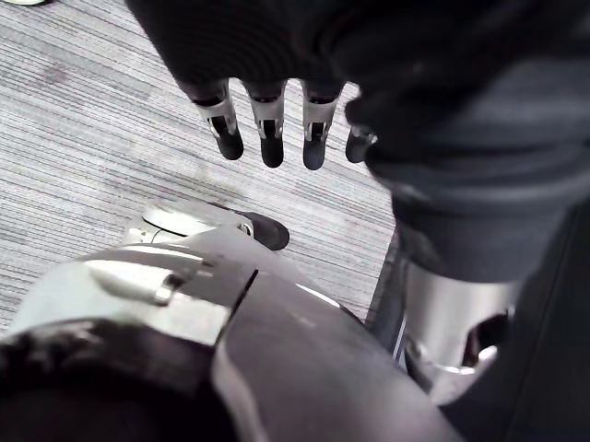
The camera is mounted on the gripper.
Note to self: check how much farther the spot at (220, 238) is from the camera than the spot at (383, 184). No need to be exact.
15 centimeters

How far is the spot at (430, 395) from where the picture was taken? No need to be exact.
9 centimeters

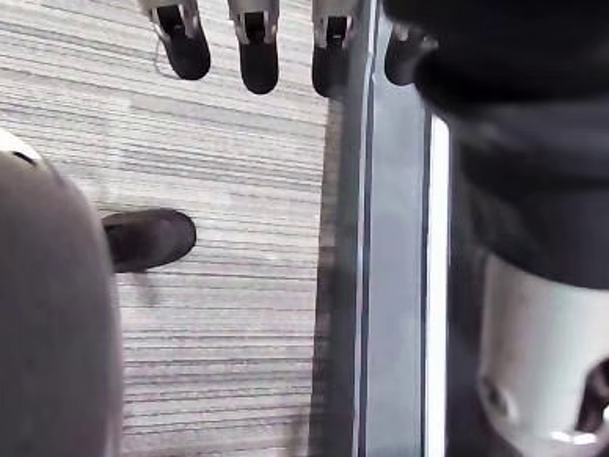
How far is the spot at (109, 24) from where the picture was taken? No need to be exact.
56 centimeters

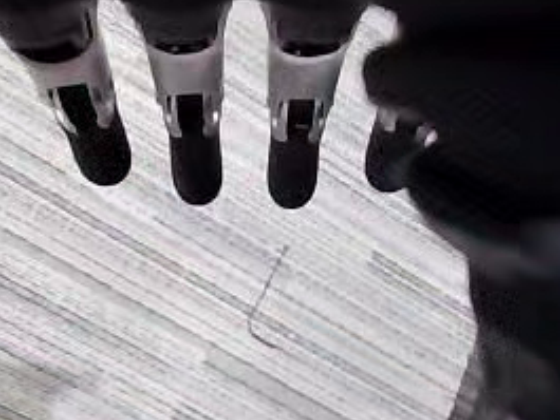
How far is the spot at (318, 64) from where the picture was taken? No need to be exact.
15 centimeters

